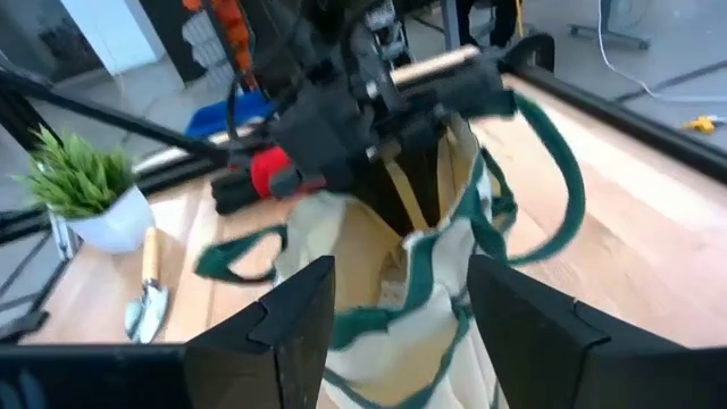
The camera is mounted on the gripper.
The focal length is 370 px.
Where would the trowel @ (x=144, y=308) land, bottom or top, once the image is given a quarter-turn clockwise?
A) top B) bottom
A) top
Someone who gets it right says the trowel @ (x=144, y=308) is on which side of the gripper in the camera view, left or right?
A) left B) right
A) left
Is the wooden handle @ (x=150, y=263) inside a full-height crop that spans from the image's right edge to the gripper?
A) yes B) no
B) no
